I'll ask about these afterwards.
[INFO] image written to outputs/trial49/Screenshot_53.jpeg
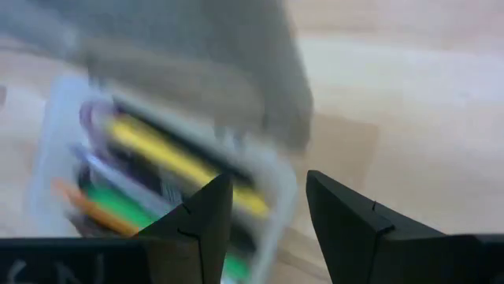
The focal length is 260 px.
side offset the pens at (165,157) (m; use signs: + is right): -0.075
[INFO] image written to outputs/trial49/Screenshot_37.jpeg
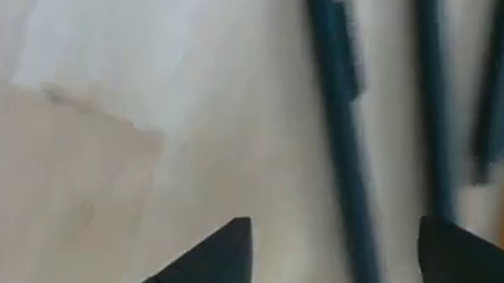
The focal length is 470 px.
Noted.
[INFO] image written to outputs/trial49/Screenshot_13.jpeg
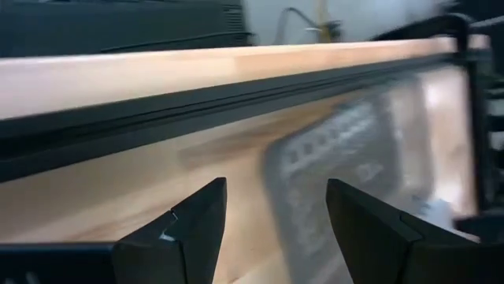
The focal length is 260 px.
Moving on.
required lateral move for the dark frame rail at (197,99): left
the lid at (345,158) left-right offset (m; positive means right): 0.073
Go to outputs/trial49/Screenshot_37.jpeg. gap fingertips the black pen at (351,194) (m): 0.025
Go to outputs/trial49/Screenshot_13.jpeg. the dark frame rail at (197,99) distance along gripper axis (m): 0.047
